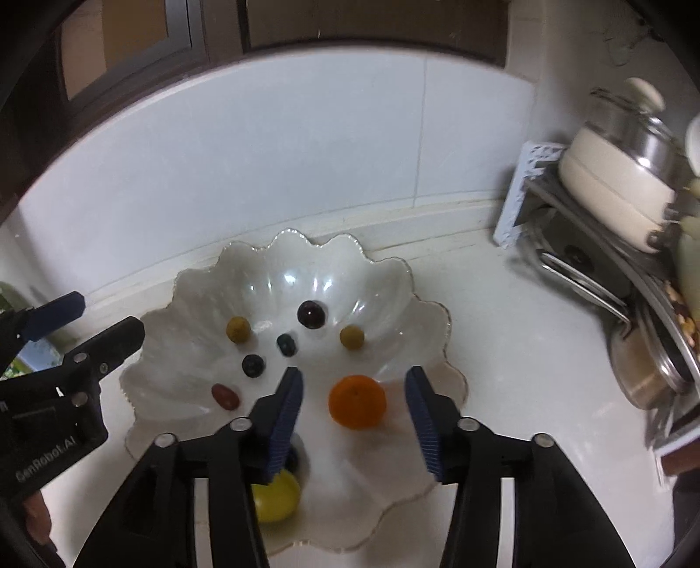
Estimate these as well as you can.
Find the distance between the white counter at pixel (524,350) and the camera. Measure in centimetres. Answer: Its depth is about 25.2 cm.
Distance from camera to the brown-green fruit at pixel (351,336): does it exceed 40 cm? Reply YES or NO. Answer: NO.
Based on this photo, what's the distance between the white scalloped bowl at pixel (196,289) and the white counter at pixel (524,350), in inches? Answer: Looks like 14.1 in.
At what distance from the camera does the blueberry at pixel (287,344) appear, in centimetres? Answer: The blueberry at pixel (287,344) sits about 25.0 cm away.
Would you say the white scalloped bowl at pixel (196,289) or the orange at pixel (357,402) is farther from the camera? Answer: Looks like the white scalloped bowl.
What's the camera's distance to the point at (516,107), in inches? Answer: The depth is 9.4 in.
